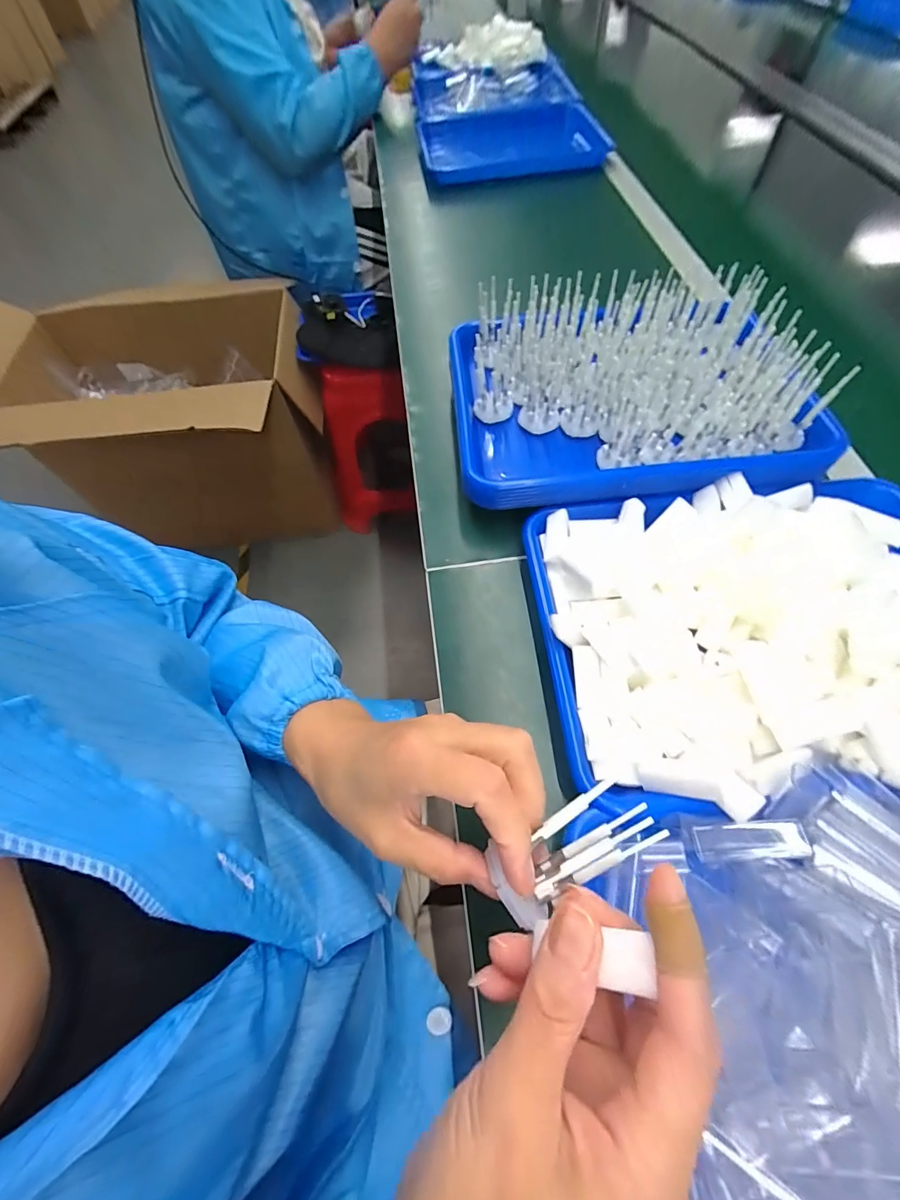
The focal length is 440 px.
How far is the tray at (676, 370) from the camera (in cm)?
43.1
